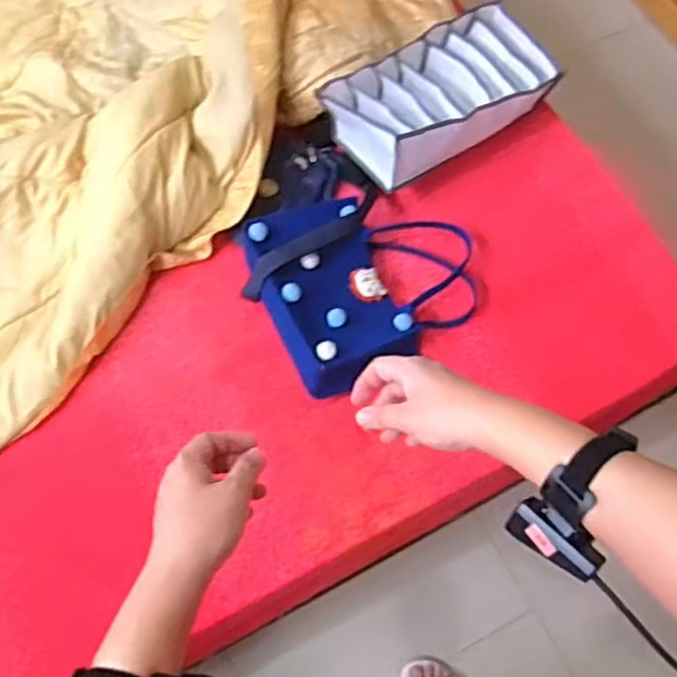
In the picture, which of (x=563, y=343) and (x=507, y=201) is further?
(x=507, y=201)

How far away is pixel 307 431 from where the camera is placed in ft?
3.642

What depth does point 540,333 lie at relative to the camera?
3.828 ft

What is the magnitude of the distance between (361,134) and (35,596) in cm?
90.4

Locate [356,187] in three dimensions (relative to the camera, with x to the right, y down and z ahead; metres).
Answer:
(0.034, -0.272, 1.292)

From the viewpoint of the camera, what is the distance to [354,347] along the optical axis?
106.4 centimetres

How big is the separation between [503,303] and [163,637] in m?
0.886

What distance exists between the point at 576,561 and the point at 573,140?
1.009 metres

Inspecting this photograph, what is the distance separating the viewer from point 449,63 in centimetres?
124.7

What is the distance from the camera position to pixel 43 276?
4.050ft

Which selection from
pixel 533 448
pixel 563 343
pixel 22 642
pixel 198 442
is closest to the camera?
pixel 533 448

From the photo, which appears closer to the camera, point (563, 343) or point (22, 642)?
point (22, 642)

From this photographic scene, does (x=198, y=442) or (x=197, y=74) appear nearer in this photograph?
(x=198, y=442)

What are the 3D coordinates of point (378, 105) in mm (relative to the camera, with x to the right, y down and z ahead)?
(70, -396, 1216)

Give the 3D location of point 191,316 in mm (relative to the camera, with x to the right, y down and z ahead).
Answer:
(-256, -34, 1221)

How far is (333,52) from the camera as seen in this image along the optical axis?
1.244 metres

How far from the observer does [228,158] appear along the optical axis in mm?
1261

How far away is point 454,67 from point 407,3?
8.05 inches

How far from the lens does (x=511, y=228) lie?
1266 mm

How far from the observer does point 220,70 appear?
4.044 feet

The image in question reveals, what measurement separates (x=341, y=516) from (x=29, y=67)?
3.526 feet

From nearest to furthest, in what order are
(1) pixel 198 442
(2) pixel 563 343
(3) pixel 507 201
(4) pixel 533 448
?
(4) pixel 533 448
(1) pixel 198 442
(2) pixel 563 343
(3) pixel 507 201

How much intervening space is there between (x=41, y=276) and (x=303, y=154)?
0.516 metres
